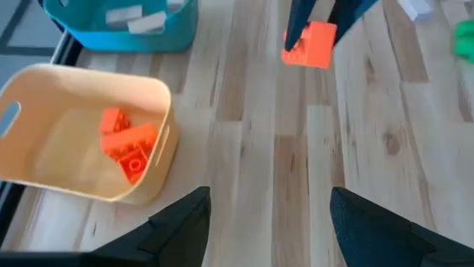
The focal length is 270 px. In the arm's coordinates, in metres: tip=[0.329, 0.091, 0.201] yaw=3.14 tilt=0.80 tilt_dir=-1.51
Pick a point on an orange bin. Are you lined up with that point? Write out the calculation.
Orange bin: at (80, 133)
Spot straight below the gripper: (273, 255)
Gap right in the picture ≈ -0.259 m
Gap up in the picture ≈ 0.157 m
Picture right, in the arm's axes = (cos(yaw), sin(yaw)) = (cos(3.14), sin(3.14)) = (-1.000, 0.002)
Picture up, in the arm's axes = (-sin(yaw), cos(yaw)) = (-0.002, -1.000)
Move = gap right × picture right + gap up × picture up = -0.259 × (-1.000, 0.002) + 0.157 × (-0.002, -1.000) = (0.259, -0.158) m
Goal = tip + move = (0.329, 0.091) + (0.259, -0.158) = (0.588, -0.067) m
Length of the move = √(0.259² + (-0.158)²) = 0.303 m
Lined up (within 0.02 m)? 0.303 ≥ 0.02, so no
